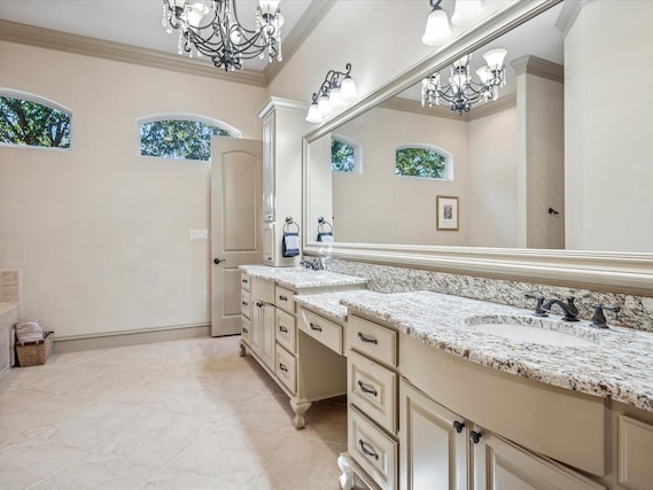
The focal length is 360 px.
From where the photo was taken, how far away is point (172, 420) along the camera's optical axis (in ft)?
7.56

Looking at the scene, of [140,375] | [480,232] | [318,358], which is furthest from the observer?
[140,375]

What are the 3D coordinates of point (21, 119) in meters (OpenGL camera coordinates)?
(-2.99, 1.23, -3.56)

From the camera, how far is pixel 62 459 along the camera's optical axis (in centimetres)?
190

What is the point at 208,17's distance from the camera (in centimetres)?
350

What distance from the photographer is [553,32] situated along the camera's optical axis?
51.7 inches

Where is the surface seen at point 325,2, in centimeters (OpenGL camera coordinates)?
(-1, 204, -300)

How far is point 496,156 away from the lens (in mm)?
1598

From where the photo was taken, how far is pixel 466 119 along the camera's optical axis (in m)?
1.73

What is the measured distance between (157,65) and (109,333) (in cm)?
297

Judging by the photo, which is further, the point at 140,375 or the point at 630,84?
the point at 140,375

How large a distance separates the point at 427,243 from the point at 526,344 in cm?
114

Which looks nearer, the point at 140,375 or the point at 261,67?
the point at 140,375

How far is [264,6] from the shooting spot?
6.77ft

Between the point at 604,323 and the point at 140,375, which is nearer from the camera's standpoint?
the point at 604,323

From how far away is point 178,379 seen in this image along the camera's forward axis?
117 inches

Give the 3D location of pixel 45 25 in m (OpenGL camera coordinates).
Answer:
(-2.71, 2.12, -3.51)

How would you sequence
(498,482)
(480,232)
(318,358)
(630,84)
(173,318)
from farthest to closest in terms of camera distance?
(173,318), (318,358), (480,232), (630,84), (498,482)

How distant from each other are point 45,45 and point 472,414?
479 centimetres

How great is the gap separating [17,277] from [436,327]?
160 inches

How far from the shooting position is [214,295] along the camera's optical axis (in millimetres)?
4154

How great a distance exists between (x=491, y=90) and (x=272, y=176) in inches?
90.5

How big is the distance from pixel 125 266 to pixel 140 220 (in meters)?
0.52
